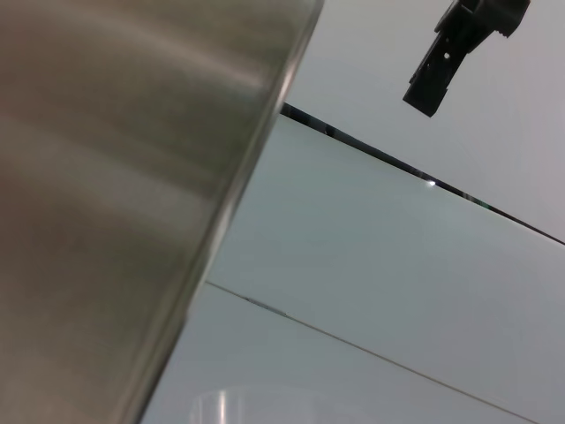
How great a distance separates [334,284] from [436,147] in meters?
0.351

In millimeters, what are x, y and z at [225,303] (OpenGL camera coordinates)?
(-65, -94, -556)

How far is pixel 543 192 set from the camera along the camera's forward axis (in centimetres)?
88.3

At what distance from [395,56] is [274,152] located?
22.5 cm

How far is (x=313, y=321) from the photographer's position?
58.3cm

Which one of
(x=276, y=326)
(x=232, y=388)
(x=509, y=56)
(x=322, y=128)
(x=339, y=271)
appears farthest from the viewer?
(x=322, y=128)

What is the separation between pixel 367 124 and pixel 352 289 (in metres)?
0.326

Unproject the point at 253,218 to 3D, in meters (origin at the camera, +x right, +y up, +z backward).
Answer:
(-0.044, -0.007, -0.671)

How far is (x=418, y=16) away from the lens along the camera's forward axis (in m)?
0.750

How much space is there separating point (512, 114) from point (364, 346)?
448 millimetres

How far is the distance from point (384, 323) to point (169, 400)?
274 mm

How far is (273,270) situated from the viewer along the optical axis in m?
0.618

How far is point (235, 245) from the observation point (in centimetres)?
62.4

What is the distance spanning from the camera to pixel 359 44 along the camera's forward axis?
792 mm

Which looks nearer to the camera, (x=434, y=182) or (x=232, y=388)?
(x=232, y=388)

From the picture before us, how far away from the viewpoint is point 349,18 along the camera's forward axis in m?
0.772

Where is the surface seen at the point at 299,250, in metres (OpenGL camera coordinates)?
(0.014, -0.046, -0.661)

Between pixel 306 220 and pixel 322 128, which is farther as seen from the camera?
pixel 322 128

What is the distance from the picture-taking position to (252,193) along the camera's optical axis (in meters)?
0.709

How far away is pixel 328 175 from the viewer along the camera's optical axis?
0.813m

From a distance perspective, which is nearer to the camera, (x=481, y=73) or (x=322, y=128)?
(x=481, y=73)

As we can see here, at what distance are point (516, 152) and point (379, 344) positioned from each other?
1.416 feet

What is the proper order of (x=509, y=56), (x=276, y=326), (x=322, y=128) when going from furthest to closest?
(x=322, y=128) → (x=509, y=56) → (x=276, y=326)
